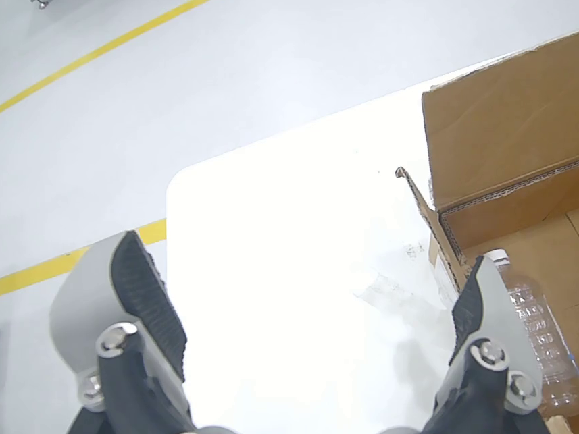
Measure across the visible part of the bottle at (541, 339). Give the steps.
Real size ≈ 16.7 cm
Opposite edges: (518, 273), (568, 414)
Size in pixels = √((568 - 518)² + (414 - 273)²) = 150 px
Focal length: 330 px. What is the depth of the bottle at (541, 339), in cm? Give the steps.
Depth = focal length × real size / size in pixels = 330 × 16.7 / 150 = 36.7 cm
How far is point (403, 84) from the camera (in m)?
1.29
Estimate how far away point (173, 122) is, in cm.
157.7
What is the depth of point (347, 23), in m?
1.48
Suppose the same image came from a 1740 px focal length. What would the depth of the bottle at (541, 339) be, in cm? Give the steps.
Depth = focal length × real size / size in pixels = 1740 × 16.7 / 150 = 193.7 cm
